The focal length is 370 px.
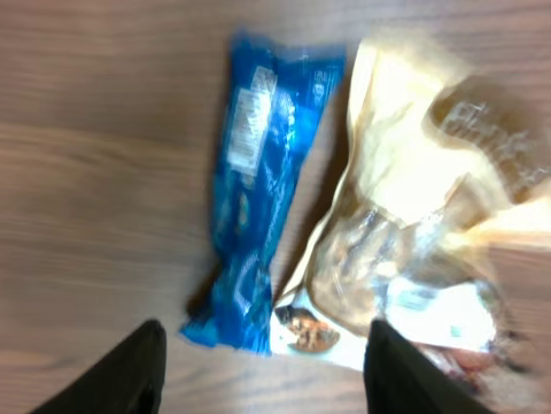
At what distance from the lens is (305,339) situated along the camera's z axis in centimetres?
22.8

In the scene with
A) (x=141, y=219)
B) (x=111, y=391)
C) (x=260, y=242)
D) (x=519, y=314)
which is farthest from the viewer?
(x=519, y=314)

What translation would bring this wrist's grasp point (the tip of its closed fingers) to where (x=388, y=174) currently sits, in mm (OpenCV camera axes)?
(60, -50, 90)

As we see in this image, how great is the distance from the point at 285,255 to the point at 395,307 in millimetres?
71

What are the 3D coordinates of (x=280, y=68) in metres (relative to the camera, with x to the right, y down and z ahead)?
(0.002, -0.066, 0.177)

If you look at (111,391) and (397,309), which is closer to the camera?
(111,391)

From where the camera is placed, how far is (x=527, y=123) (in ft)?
0.71

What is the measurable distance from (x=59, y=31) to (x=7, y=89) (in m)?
0.04

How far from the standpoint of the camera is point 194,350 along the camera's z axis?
260 mm

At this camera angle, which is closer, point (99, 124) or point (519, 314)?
point (99, 124)

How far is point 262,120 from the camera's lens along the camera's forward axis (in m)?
0.18

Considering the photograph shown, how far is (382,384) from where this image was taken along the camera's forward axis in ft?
0.23

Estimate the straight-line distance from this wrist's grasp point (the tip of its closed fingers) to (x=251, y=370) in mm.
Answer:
192

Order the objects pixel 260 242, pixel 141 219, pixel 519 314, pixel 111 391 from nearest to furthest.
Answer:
pixel 111 391 → pixel 260 242 → pixel 141 219 → pixel 519 314

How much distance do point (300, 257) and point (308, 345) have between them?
0.05m

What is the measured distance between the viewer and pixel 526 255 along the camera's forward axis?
9.58 inches

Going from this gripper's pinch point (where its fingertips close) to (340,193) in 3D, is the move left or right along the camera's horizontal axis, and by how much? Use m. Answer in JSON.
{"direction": "right", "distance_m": 0.040}

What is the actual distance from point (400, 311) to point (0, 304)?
0.26 meters

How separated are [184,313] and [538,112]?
0.811 ft

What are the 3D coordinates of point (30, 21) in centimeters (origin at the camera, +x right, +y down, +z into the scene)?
(-12.9, -9.7, 18.9)

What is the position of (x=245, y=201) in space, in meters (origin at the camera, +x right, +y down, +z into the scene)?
(-0.015, -0.003, 0.188)

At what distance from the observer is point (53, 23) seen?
190 mm

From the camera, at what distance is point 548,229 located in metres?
0.24

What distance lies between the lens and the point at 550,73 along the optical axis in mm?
208

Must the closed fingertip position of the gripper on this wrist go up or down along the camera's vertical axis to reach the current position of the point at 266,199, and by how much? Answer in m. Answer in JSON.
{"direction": "up", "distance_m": 0.038}

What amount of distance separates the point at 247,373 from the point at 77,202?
164 mm

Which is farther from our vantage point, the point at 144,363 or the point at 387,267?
the point at 387,267
